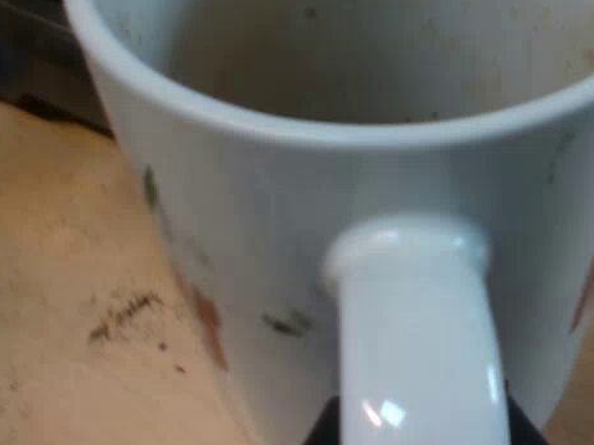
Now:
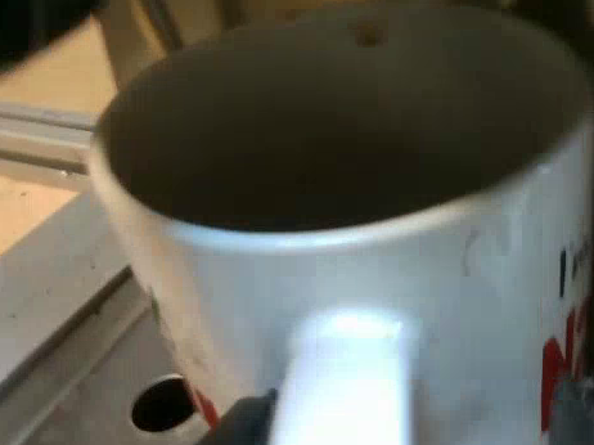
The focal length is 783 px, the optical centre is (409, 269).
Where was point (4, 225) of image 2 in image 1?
out of view
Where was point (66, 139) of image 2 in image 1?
out of view
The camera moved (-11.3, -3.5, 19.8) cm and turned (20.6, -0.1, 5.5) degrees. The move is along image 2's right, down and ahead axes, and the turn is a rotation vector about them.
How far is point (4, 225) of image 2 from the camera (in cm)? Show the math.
Same point in image 1: out of view, so can't triangulate
Depth ≈ 40.2 cm
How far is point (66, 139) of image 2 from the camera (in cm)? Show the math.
Same point in image 1: out of view, so can't triangulate
Depth ≈ 42.6 cm
